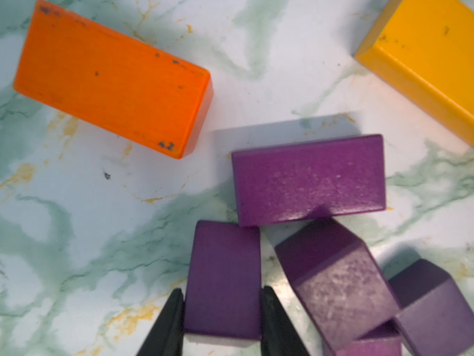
(1) Distance between the orange block at pixel [88, 71] and the yellow bar at pixel [433, 49] please
Tell me briefly.
Solution: About 12.4 centimetres apart.
(2) Any idea how wide the long purple brick at pixel [342, 289] is? Tell me briefly.
Solution: About 2.9 centimetres across.
(3) Estimate how far from the lens the long purple brick at pixel [342, 289] is. Tell me briefly.
Solution: Looks like 8.2 centimetres.
(4) Checking: how far is the orange block at pixel [88, 71] from my camera right now? Tell me briefly.
Solution: 7.5 centimetres from the camera.
